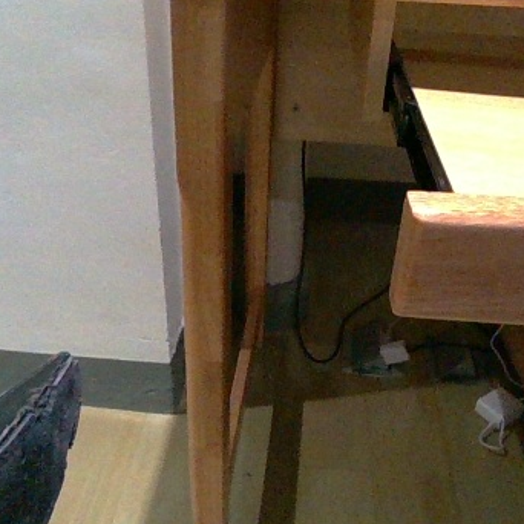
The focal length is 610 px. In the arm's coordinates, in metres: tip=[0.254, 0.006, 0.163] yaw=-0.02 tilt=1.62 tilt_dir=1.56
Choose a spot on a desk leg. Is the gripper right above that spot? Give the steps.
Desk leg: pixel (198, 13)
Spot straight below the gripper: below the image
Error right in the image ≈ -0.056 m
Error up in the image ≈ 0.342 m
Image right, in the arm's axes = (cos(yaw), sin(yaw)) = (cos(-0.02), sin(-0.02)) = (1.000, -0.020)
Image up, in the arm's axes = (-sin(yaw), cos(yaw)) = (0.020, 1.000)
Move = error right × image right + error up × image up = -0.056 × (1.000, -0.020) + 0.342 × (0.020, 1.000) = (-0.049, 0.343) m
Goal = tip + move = (0.254, 0.006) + (-0.049, 0.343) = (0.205, 0.349) m
Length of the move = √((-0.049)² + 0.343²) = 0.346 m
Lined up (within 0.02 m)? 0.346 ≥ 0.02, so no
